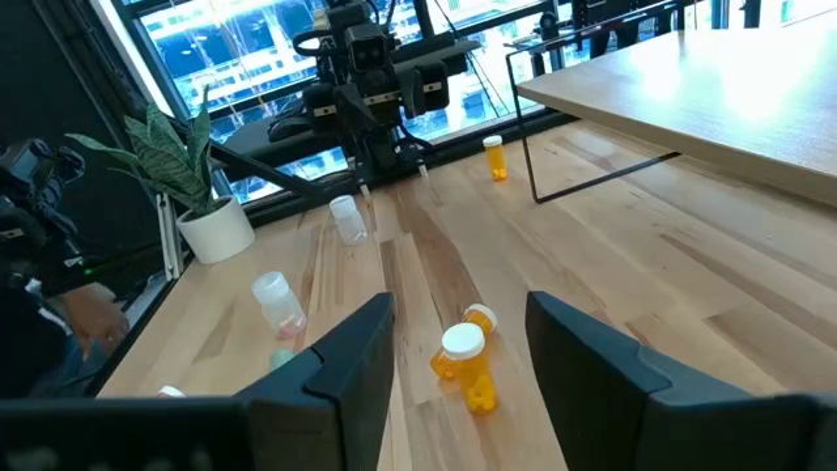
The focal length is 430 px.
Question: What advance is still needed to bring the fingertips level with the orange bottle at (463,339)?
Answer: around 13.1cm

